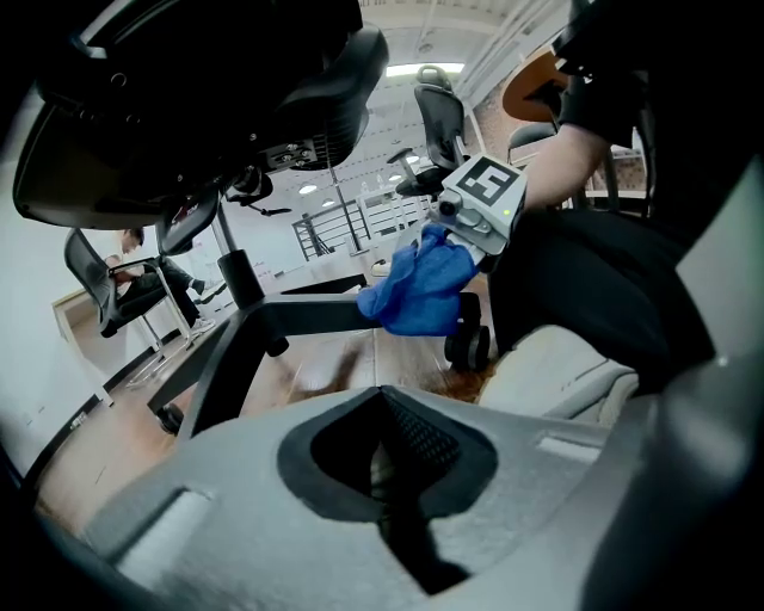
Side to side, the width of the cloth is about 4.5 inches.
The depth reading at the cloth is 6.5 inches.
